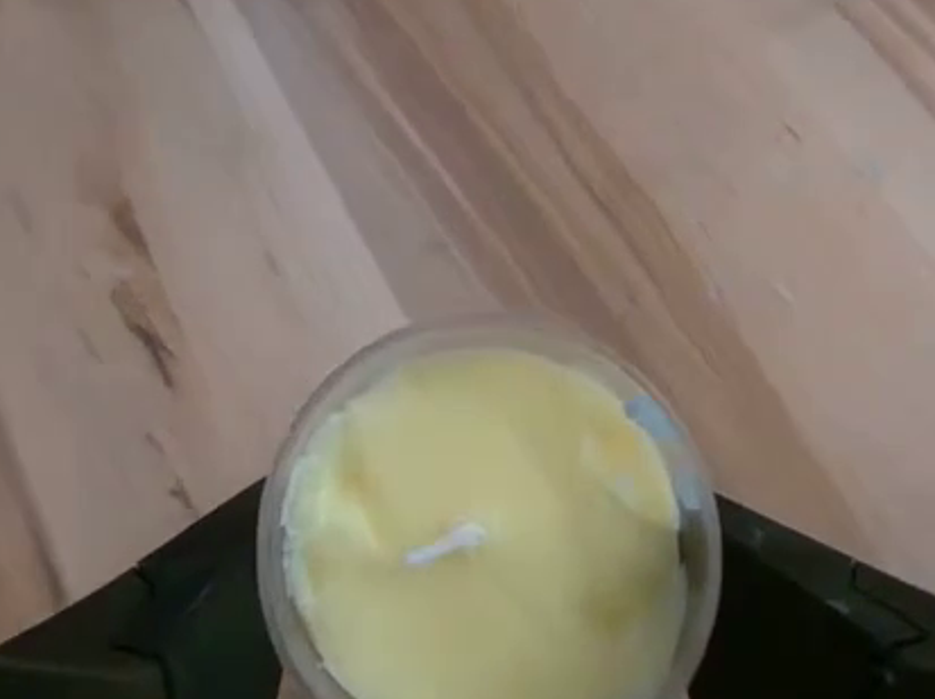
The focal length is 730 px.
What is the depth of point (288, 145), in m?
0.167
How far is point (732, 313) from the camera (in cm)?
13.6
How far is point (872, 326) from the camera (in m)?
0.130
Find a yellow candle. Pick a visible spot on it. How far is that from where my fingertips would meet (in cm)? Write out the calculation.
Where the fingertips would meet: at (485, 501), depth ≈ 10.9 cm
Yellow candle: at (481, 519), depth ≈ 8.3 cm
Ahead = object depth - fingertip depth = 8.3 - 10.9 = -2.6 cm
Right of the fingertips ≈ -0.3 cm
Down from the fingertips ≈ -0.2 cm
Total distance = sqrt(ahead^2 + right^2 + down^2) = sqrt((-2.6)^2 + (-0.3)^2 + (-0.2)^2) = 2.6 cm
